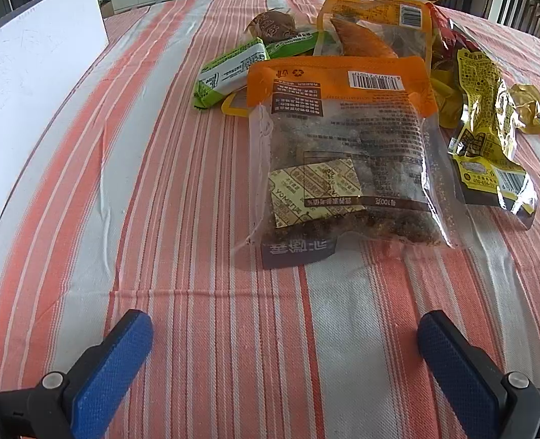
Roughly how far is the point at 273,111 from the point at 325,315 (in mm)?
97

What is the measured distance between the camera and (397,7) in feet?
0.648

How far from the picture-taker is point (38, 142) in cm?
19.7

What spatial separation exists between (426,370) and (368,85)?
5.74 inches

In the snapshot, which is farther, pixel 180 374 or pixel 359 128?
pixel 359 128

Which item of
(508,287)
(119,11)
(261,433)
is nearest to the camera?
(261,433)

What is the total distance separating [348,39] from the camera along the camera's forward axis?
0.607 feet

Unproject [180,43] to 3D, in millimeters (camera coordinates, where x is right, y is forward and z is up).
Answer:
(-96, 283, 185)

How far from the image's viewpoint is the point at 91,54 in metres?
0.273

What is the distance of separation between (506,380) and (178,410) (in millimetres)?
106

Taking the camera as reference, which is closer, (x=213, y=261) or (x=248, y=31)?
(x=213, y=261)

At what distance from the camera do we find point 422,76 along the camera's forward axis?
156 mm

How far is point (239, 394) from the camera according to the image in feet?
0.321

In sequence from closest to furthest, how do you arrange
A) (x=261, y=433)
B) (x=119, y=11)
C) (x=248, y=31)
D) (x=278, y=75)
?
(x=261, y=433), (x=278, y=75), (x=248, y=31), (x=119, y=11)

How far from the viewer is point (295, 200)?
0.405 feet

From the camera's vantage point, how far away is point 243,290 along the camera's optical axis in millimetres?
123

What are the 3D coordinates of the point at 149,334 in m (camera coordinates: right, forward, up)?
(-0.046, 0.108, -0.044)

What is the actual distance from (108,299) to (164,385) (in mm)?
46

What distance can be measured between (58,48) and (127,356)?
0.279 meters

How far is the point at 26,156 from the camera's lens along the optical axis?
183 mm

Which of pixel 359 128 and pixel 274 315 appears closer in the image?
pixel 274 315

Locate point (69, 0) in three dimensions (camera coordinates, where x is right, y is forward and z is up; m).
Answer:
(-0.204, 0.206, 0.219)

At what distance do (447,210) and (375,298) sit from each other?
53 mm
